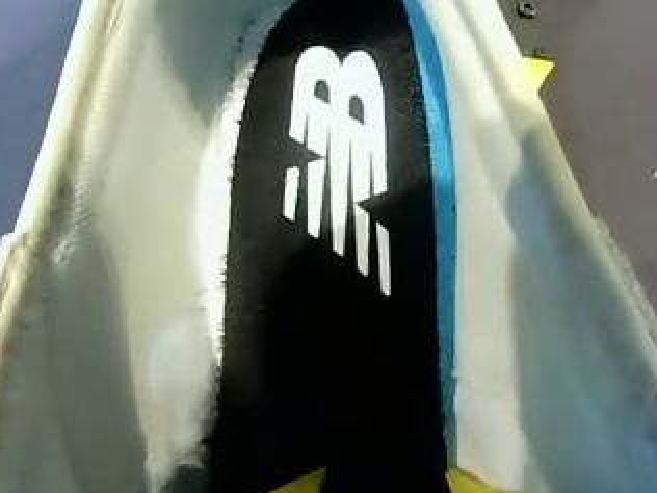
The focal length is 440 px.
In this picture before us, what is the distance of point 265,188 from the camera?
0.111 meters

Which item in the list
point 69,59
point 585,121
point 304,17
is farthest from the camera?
point 585,121

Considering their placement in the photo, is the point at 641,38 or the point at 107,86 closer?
the point at 107,86

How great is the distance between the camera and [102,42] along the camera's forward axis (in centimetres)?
6.6

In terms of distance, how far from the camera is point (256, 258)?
0.110m

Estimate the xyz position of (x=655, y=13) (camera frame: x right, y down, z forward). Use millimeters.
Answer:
(135, -111, 132)

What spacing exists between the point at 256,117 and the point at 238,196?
22 millimetres

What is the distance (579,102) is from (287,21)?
0.101 meters

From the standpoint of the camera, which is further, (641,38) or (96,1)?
(641,38)

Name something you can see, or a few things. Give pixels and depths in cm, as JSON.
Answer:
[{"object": "black insole", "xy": [327, 196], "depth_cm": 10.6}]

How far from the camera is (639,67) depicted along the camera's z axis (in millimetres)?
130

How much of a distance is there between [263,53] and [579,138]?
0.105 m

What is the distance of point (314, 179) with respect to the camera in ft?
0.351

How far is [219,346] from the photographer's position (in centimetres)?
11.1

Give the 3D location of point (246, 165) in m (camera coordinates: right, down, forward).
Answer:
(-0.022, -0.021, 0.113)

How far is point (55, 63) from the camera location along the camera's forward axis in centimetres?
17.6

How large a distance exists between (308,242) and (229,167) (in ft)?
0.100

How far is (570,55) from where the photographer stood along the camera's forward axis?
5.30 inches
